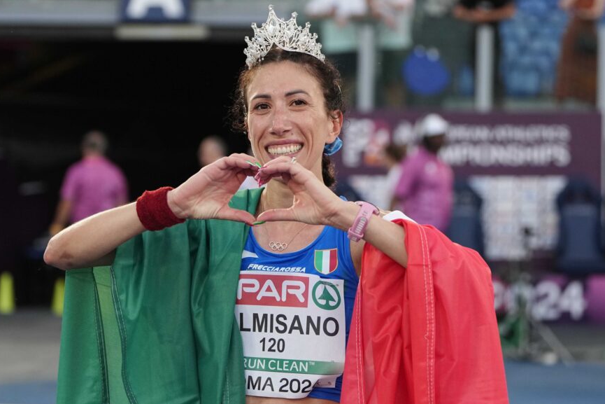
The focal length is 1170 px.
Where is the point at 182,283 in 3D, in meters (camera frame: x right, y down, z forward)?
(-0.32, 0.22, 3.15)

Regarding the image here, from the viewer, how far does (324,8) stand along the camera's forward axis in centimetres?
1446

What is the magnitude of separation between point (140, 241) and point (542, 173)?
1098 centimetres

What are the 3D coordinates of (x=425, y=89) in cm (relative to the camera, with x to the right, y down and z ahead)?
(149, -135, 1411)

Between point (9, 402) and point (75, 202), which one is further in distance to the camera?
point (75, 202)

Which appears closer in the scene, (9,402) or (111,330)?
(111,330)

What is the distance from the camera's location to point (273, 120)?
10.3 feet

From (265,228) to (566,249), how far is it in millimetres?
10446

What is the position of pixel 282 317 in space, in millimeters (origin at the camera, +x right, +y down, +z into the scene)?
(-54, 309, 3121)

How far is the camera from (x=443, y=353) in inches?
115

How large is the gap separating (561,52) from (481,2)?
120 centimetres

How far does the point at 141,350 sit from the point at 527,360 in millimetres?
8442

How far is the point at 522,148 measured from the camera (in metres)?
13.7

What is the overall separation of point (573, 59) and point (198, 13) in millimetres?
5798

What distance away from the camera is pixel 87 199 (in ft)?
42.5

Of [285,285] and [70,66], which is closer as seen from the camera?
[285,285]

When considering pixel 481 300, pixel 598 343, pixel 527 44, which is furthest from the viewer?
pixel 527 44

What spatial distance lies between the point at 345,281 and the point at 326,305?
0.08 m

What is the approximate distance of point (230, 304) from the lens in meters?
3.11

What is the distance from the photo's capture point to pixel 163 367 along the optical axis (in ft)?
10.2

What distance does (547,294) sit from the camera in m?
13.0

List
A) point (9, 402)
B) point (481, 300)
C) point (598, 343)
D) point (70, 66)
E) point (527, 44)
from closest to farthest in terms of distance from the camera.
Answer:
1. point (481, 300)
2. point (9, 402)
3. point (598, 343)
4. point (527, 44)
5. point (70, 66)

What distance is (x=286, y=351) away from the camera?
3.11 meters
